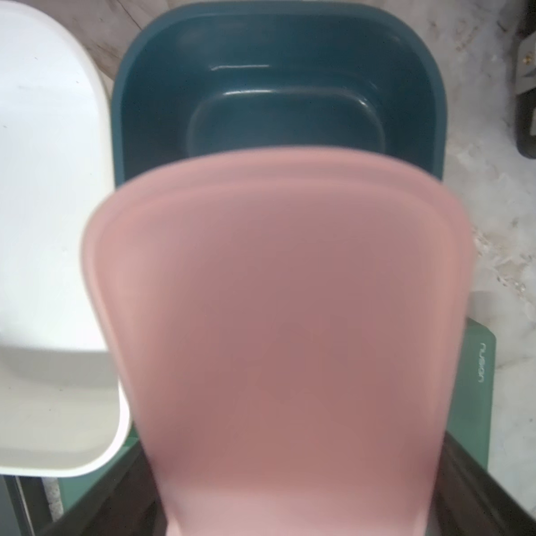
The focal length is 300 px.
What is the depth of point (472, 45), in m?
0.197
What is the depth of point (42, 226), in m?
0.225
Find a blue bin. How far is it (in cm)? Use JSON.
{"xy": [237, 75], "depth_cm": 18.5}
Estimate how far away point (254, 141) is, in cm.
20.4
